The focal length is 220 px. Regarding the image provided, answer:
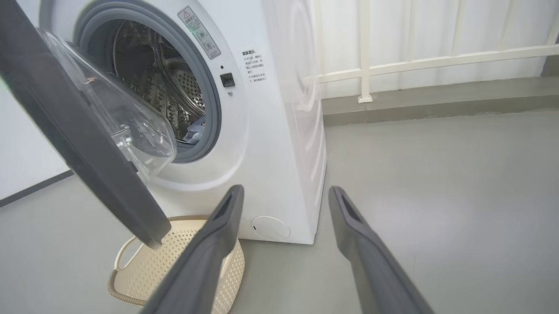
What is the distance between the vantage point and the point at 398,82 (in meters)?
1.08

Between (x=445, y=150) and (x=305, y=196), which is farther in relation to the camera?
(x=445, y=150)

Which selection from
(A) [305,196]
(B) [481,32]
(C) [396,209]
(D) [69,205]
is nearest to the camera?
(A) [305,196]

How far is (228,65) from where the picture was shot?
1.138 feet

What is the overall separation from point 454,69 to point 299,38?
1.00 meters

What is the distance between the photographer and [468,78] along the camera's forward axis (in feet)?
3.30

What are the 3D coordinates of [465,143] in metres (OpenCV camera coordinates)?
(0.677, -0.046, 0.752)

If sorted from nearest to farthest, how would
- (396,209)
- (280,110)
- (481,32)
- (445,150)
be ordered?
1. (280,110)
2. (396,209)
3. (445,150)
4. (481,32)

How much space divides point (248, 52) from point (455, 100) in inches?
39.75

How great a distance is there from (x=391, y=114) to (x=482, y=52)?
46.5 centimetres

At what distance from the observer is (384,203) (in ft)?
2.01

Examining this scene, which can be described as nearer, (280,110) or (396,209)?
(280,110)

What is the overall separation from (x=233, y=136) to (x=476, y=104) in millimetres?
1044

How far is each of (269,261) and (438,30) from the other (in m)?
1.14

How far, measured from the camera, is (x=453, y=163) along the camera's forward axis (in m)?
0.68

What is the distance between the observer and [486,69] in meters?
0.97

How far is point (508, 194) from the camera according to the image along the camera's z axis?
0.53m

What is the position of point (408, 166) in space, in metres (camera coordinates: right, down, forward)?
(0.447, 0.036, 0.724)

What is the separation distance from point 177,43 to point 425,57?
3.541 ft

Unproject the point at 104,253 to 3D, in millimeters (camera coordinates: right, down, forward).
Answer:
(-608, 341, 713)

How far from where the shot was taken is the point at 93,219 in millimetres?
907

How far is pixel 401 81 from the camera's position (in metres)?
1.08

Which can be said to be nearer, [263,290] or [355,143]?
[263,290]
